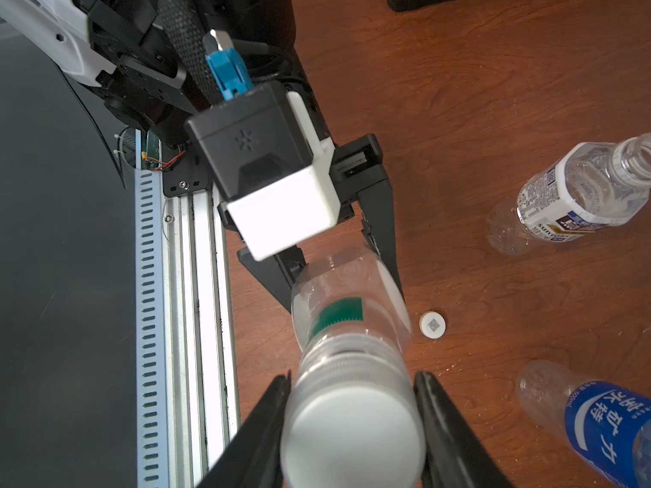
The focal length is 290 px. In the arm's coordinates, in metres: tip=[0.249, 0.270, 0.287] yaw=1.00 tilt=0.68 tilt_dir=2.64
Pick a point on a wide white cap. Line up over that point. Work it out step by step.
Wide white cap: at (354, 433)
Spot straight below the gripper: (357, 392)
Error right in the image ≈ 0.000 m
Error up in the image ≈ -0.004 m
Image right, in the arm's axes = (cos(yaw), sin(yaw)) = (cos(1.00), sin(1.00)) = (0.540, 0.841)
Image up, in the arm's axes = (-sin(yaw), cos(yaw)) = (-0.841, 0.540)
Move = error right × image right + error up × image up = 0.000 × (0.540, 0.841) + (-0.004) × (-0.841, 0.540) = (0.003, -0.002) m
Target = tip + move = (0.249, 0.270) + (0.003, -0.002) = (0.252, 0.268) m
Length of the move = √(0.003² + (-0.002)²) = 0.004 m
Lined up before the move (within 0.02 m)? 0.004 < 0.02, so yes
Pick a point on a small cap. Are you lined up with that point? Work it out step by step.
Small cap: at (434, 326)
Spot straight below the gripper: (357, 392)
Error right in the image ≈ 0.080 m
Error up in the image ≈ -0.006 m (measured in the arm's xy plane; from this camera angle, the point appears above the landing spot)
Image right, in the arm's axes = (cos(yaw), sin(yaw)) = (cos(1.00), sin(1.00)) = (0.540, 0.841)
Image up, in the arm's axes = (-sin(yaw), cos(yaw)) = (-0.841, 0.540)
Move = error right × image right + error up × image up = 0.080 × (0.540, 0.841) + (-0.006) × (-0.841, 0.540) = (0.048, 0.064) m
Target = tip + move = (0.249, 0.270) + (0.048, 0.064) = (0.297, 0.334) m
Length of the move = √(0.048² + 0.064²) = 0.080 m
Lined up (within 0.02 m)? 0.080 ≥ 0.02, so no
